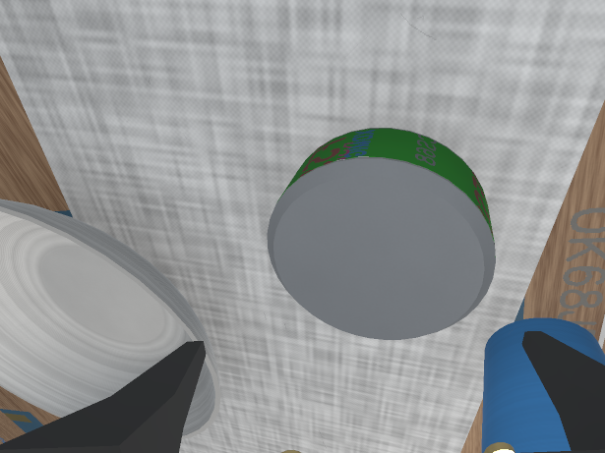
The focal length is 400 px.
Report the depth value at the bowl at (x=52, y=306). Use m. around 0.279 metres
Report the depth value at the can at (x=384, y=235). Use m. around 0.133 metres
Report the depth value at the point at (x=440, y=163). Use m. around 0.127 metres
